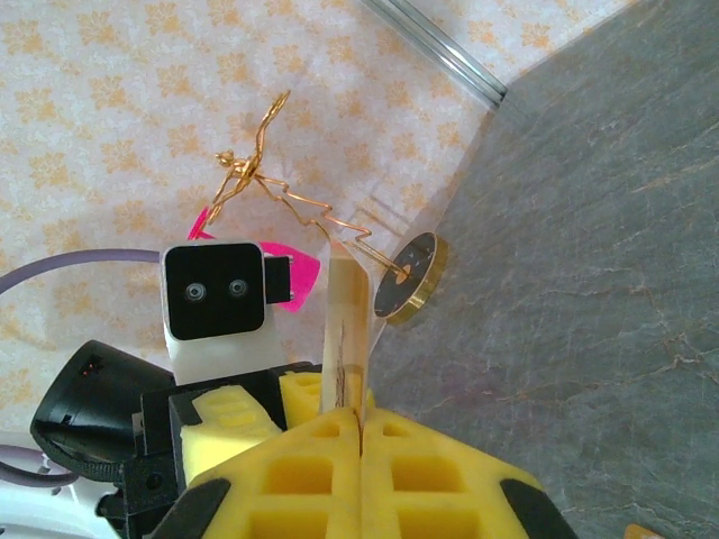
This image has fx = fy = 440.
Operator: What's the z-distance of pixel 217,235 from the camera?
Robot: Looks like 69.2 cm.
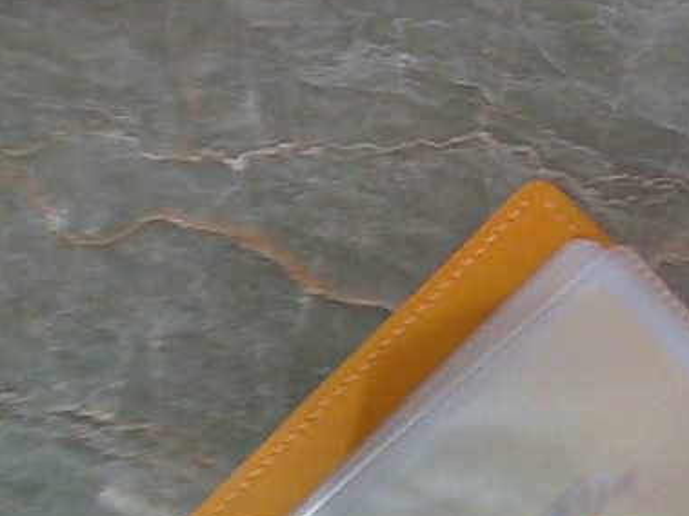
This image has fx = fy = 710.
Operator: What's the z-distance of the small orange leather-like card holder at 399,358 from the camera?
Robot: Looks like 12.9 cm.
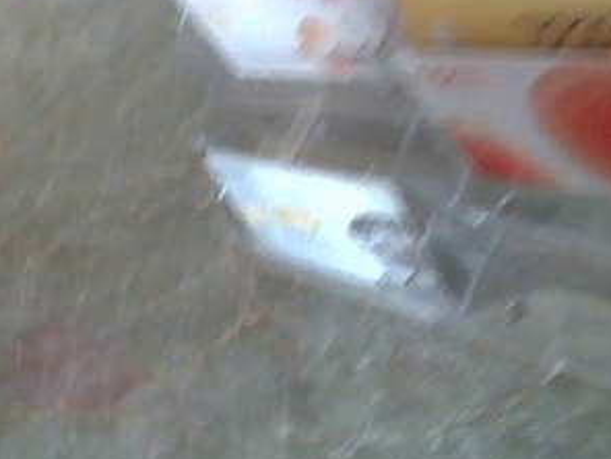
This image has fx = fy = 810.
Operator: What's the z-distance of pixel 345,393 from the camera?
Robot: Looks like 27.2 cm.
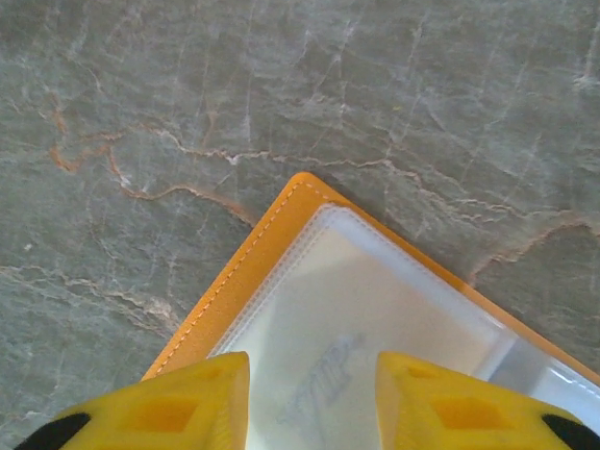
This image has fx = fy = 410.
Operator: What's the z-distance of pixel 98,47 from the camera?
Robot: Looks like 15.3 cm.
